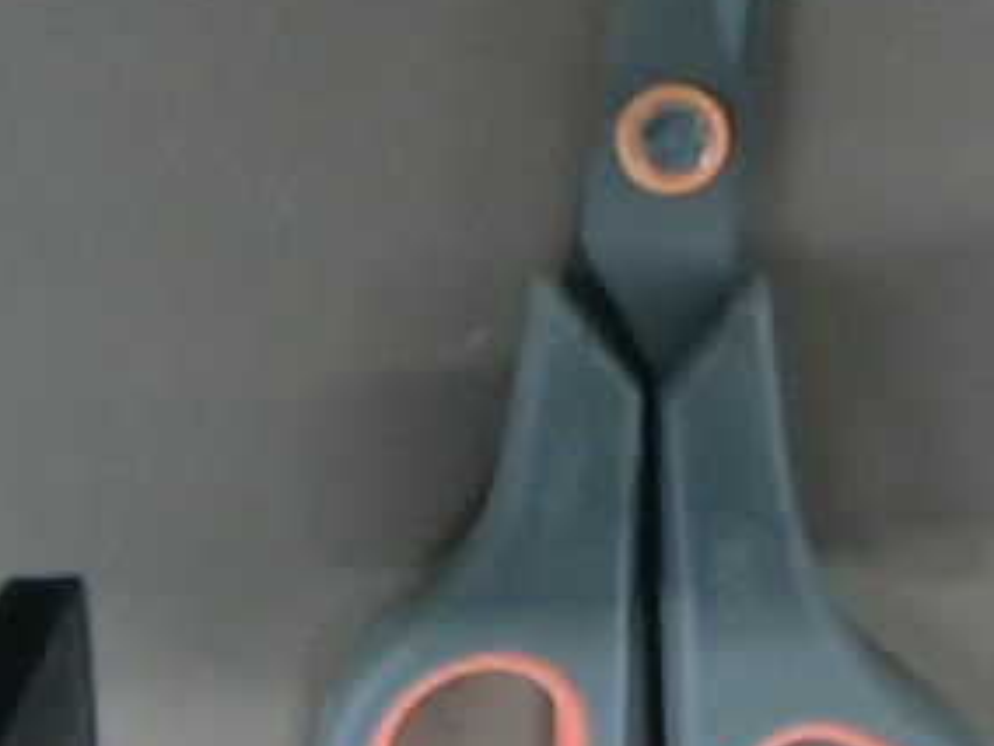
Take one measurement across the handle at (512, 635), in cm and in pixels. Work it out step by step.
Real size ~ 2.8 cm
Edge pixels: (369, 635), (635, 635)
Size in pixels = 635 - 369 = 266 px
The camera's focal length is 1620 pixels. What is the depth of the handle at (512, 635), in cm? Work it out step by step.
Depth = focal length * real size / size in pixels = 1620 * 2.8 / 266 = 17.1 cm
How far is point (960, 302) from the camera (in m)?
0.168
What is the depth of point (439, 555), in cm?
17.5
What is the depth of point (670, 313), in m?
0.163
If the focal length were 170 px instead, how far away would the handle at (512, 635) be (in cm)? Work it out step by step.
Depth = focal length * real size / size in pixels = 170 * 2.8 / 266 = 1.8 cm
